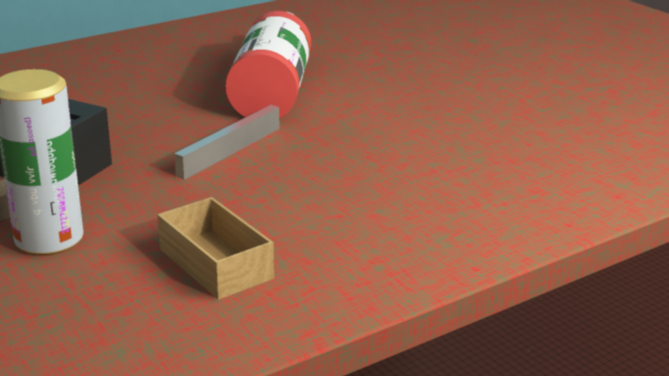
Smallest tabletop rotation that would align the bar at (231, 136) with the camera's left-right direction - 55 degrees
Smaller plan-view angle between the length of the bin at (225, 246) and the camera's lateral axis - 53 degrees
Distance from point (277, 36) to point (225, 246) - 30.4 cm
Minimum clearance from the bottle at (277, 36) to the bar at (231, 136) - 0.9 cm
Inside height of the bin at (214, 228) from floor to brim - 2.9 cm
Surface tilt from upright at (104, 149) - 0 degrees
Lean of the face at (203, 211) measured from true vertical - 0 degrees
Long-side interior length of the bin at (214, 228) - 8.1 cm
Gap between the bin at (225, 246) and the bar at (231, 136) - 9.5 cm
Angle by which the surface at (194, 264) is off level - 90 degrees
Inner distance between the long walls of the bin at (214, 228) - 4.4 cm
